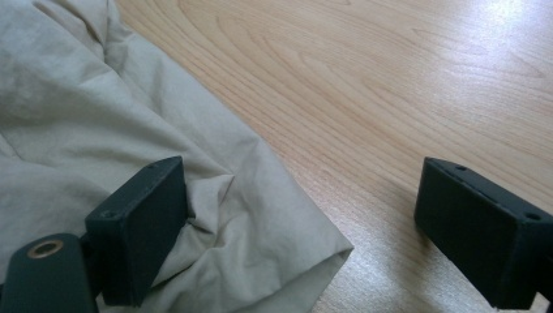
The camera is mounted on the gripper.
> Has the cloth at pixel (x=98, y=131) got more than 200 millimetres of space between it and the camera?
no
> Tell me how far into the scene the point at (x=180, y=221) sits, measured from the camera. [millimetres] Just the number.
86
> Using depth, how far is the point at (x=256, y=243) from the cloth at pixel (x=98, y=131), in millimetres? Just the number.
70
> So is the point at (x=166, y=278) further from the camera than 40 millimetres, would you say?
yes
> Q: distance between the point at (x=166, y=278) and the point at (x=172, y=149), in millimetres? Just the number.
42
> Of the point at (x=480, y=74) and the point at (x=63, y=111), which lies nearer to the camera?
point at (x=63, y=111)
